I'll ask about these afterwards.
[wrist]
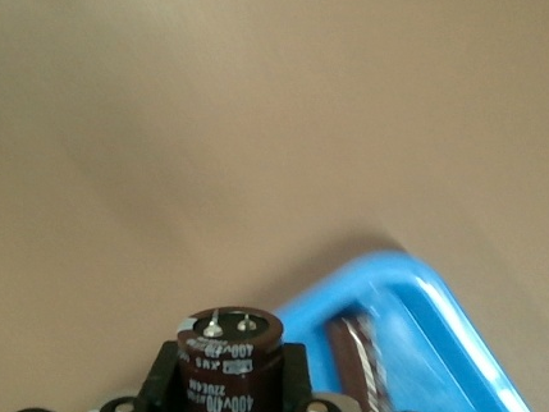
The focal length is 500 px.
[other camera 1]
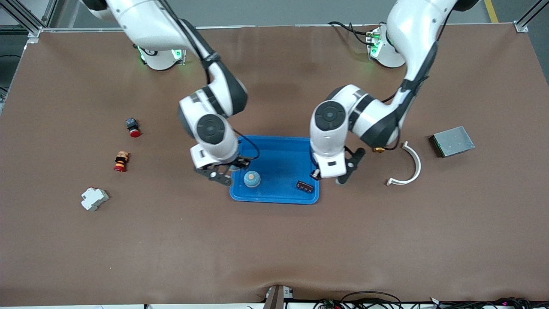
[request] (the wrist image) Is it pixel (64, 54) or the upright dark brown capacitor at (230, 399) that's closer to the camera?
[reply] the upright dark brown capacitor at (230, 399)
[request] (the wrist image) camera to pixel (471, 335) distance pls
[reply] 27.7 centimeters
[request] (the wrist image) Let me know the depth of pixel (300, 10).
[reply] 30.6 centimeters
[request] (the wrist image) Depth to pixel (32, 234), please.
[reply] 31.5 centimeters
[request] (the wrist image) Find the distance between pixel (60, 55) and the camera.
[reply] 31.1 centimeters
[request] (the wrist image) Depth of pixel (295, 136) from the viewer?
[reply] 30.9 centimeters
